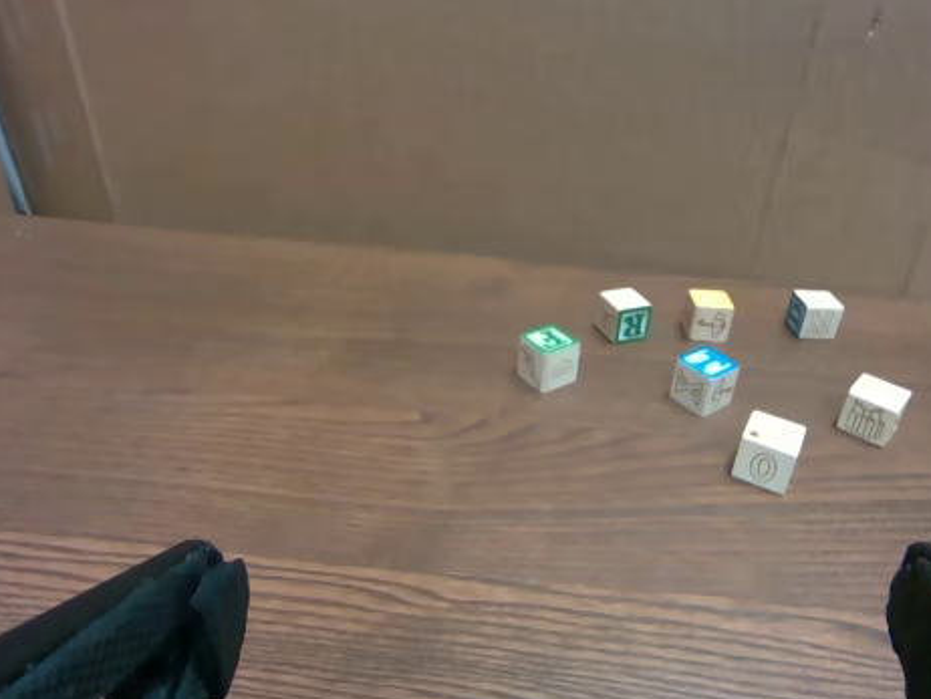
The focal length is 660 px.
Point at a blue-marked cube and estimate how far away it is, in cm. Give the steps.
Location: (708, 369)
Endpoints: (690, 409), (719, 352)
Apparent size = √((719 − 690)² + (409 − 352)²) = 64 px
Real size ≈ 4.2 cm
Distance from the camera = focal length × real size ÷ apparent size = 660 × 4.2 ÷ 64 = 43.3 cm
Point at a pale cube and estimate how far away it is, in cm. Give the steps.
Location: (547, 347)
Endpoints: (549, 325), (549, 389)
Apparent size = 389 − 325 = 64 px
Real size ≈ 4.3 cm
Distance from the camera = focal length × real size ÷ apparent size = 660 × 4.3 ÷ 64 = 44.3 cm
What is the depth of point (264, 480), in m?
0.34
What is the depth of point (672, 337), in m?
0.51
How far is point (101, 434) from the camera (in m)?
0.36
